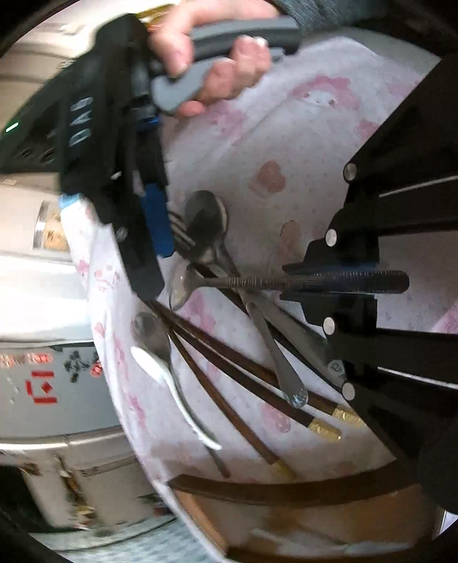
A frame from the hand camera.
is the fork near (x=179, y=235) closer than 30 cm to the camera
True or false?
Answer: True.
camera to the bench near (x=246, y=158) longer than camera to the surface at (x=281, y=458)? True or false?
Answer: True.
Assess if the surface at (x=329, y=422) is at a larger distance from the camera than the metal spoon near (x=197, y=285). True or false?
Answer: False.
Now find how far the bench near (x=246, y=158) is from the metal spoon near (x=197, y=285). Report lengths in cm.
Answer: 11.4
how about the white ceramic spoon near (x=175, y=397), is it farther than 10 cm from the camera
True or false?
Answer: True.
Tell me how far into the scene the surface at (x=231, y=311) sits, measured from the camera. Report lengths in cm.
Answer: 15.7
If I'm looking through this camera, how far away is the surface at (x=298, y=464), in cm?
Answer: 10.9
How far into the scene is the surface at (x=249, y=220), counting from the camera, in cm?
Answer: 15.3
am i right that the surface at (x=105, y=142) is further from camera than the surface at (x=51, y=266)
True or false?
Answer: False.
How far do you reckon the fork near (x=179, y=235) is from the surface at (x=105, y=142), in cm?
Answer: 12.9
